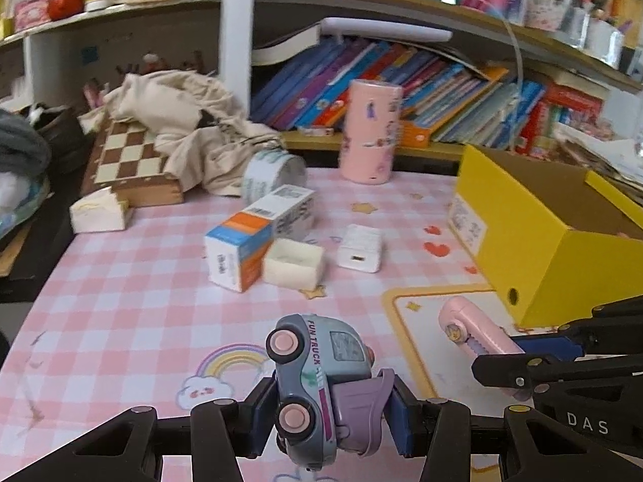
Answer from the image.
In this picture, how far from the camera is the pink cylinder?
a. 31.5 centimeters
b. 54.6 centimeters
=> b
What is the depth value of the knife?
a. 39.2 centimeters
b. 20.6 centimeters
=> b
I need to know which is nearer the camera, the yellow cardboard box at (555,233) or the tape roll.
a. the yellow cardboard box
b. the tape roll
=> a
Tell me if the white charger would slide into a 8 centimeters opening without touching the sides.
a. Yes
b. No
=> a
Is it the chessboard box at (129,161) or the pink checked tablecloth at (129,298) that's farther from the camera?
a. the pink checked tablecloth
b. the chessboard box
=> b
